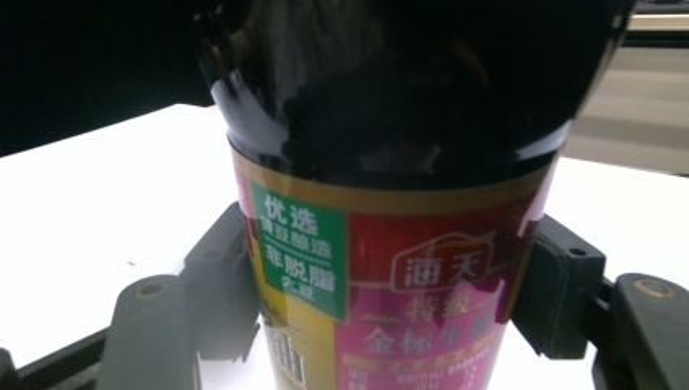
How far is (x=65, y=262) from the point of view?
27.4 centimetres

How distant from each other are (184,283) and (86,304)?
0.746 feet

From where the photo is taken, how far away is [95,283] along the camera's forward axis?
25.2 cm

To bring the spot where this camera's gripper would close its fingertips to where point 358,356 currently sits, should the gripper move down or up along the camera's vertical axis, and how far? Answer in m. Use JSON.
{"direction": "down", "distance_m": 0.023}

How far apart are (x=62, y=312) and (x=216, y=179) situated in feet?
0.619

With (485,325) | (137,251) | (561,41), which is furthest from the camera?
(137,251)

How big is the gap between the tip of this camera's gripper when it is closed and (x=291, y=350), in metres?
0.052

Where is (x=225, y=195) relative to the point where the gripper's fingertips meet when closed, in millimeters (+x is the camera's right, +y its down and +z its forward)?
(-128, -5, 243)

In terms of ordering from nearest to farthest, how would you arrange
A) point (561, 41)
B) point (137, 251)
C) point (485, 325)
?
1. point (561, 41)
2. point (485, 325)
3. point (137, 251)

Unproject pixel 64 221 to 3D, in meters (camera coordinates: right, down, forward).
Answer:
(-0.259, 0.025, 0.324)

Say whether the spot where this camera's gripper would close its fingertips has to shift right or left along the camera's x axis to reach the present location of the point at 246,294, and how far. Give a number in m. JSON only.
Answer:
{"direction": "left", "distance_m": 0.029}

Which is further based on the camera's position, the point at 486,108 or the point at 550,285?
the point at 550,285

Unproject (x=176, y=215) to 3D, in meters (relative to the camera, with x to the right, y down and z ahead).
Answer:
(-0.156, 0.019, 0.327)

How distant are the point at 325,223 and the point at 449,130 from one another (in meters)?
0.022

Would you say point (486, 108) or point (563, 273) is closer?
point (486, 108)

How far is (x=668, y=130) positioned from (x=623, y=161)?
157mm

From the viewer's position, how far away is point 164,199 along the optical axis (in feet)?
1.162

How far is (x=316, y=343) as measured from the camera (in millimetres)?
66

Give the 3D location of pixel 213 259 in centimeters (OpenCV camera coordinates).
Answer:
(-2.5, 1.3, 6.8)

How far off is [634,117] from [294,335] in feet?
5.138

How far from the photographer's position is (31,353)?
0.668 ft

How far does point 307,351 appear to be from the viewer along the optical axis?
6.8cm

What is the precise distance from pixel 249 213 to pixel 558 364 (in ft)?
0.648

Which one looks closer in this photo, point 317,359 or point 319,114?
point 319,114

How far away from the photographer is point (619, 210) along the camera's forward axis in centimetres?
30.5

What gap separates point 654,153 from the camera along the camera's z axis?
4.077 ft

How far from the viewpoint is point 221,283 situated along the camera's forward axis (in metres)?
0.068
